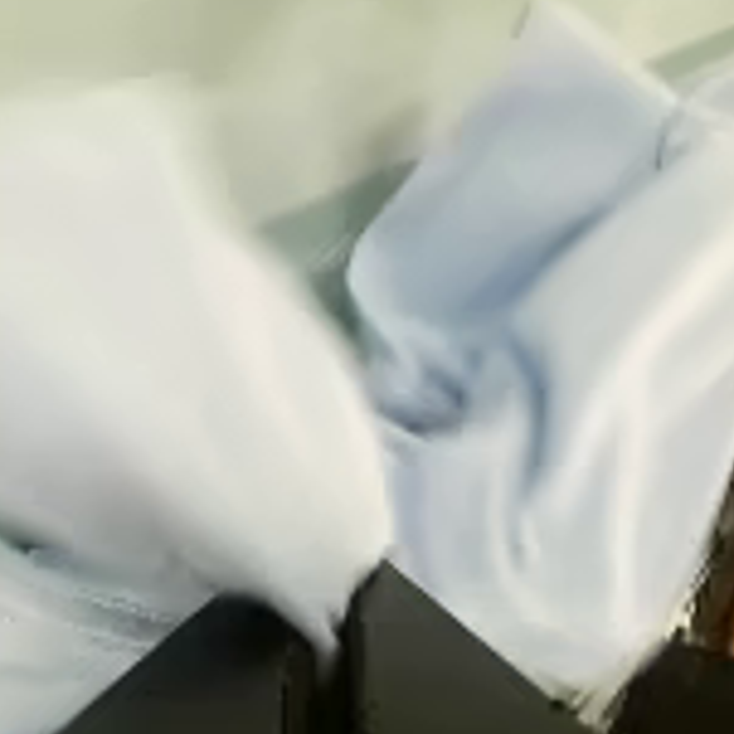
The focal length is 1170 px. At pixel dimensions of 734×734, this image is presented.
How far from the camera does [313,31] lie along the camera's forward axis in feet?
1.096

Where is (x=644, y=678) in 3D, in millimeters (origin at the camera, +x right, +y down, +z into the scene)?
(161, 181, 676)

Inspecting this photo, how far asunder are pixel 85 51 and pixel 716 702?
52.8 cm

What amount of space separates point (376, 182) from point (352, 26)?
0.052m

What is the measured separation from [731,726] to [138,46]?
0.515 m

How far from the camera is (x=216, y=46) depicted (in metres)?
0.303

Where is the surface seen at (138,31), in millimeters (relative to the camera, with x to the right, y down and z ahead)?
(-54, -80, 280)

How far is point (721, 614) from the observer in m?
0.812

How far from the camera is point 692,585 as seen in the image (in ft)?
2.506

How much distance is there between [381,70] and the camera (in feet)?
1.204

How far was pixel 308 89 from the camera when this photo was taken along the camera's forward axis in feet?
1.117

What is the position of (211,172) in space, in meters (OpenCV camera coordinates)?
(-0.042, -0.052, 0.314)

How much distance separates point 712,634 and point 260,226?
23.05 inches

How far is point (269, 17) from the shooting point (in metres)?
0.317

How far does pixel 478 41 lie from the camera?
41.0cm

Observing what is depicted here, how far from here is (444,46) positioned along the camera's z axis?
39.3 centimetres

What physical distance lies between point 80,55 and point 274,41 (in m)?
0.070

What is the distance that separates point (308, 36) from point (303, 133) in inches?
1.08
